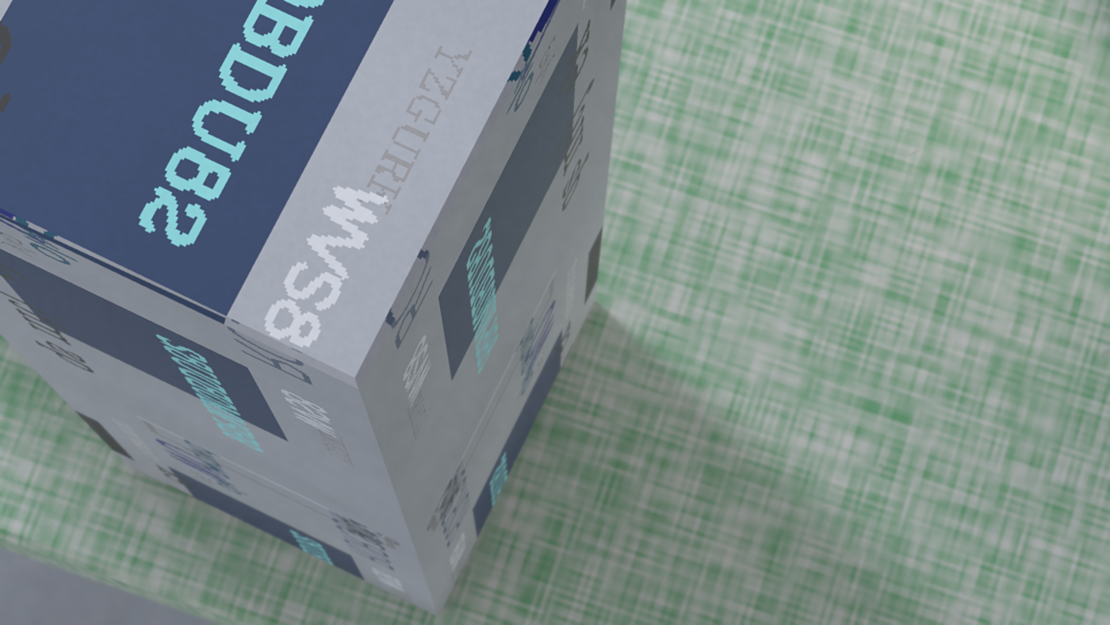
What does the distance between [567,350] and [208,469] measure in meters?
0.09

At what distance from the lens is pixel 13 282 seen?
30.3 cm

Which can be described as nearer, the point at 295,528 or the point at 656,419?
the point at 295,528

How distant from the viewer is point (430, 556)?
1.325 feet

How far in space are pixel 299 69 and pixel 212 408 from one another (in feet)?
0.26

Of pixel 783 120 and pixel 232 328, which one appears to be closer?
pixel 232 328

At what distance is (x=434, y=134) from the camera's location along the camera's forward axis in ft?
0.85

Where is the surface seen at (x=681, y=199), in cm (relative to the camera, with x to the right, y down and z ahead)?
(2.6, -2.3, 49.1)

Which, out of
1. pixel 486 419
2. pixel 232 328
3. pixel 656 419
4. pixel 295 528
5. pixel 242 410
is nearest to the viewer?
pixel 232 328

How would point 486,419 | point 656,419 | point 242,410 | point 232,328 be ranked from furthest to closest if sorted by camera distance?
1. point 656,419
2. point 486,419
3. point 242,410
4. point 232,328

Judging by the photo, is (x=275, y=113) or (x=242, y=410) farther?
(x=242, y=410)

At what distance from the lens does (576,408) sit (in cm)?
48.0

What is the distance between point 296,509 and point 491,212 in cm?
12.7

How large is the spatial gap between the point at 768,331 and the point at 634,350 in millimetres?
28

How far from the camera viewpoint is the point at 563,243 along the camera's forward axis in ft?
1.25

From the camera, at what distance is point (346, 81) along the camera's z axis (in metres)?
0.26

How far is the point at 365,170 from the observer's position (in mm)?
259

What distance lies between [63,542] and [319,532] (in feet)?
0.25

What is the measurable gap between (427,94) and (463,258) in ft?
0.10

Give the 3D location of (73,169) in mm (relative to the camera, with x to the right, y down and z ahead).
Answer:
(-52, -16, 259)

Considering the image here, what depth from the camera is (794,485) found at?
1.565 ft

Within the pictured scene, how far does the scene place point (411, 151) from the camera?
260 millimetres

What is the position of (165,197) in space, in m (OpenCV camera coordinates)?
(-0.042, -0.012, 0.259)
